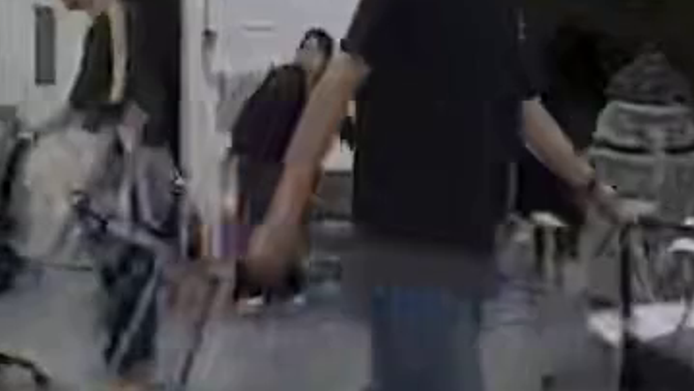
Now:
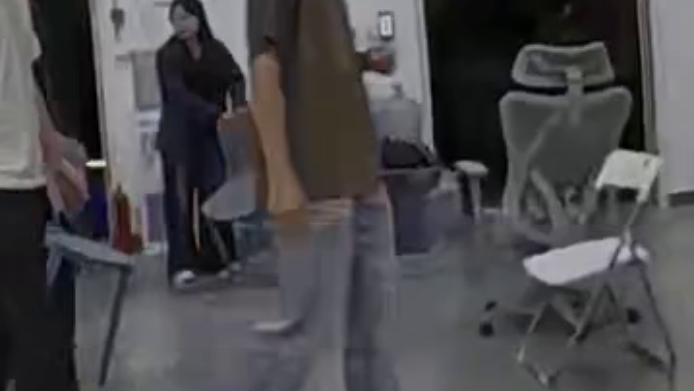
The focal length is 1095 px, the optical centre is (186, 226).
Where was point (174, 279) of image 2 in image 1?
[239, 303]
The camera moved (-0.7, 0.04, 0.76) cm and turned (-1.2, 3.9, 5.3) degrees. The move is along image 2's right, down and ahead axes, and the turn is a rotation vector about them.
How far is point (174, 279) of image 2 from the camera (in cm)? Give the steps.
Match in image 1: (239, 303)
Lens distortion: small
Corrected for the turn = (239, 303) rotated by (1.2, -3.9, -5.3) degrees = (170, 278)
Parallax in x = 170 - 174 = -4 px, too small to triangulate
Depth: about 627.8 cm
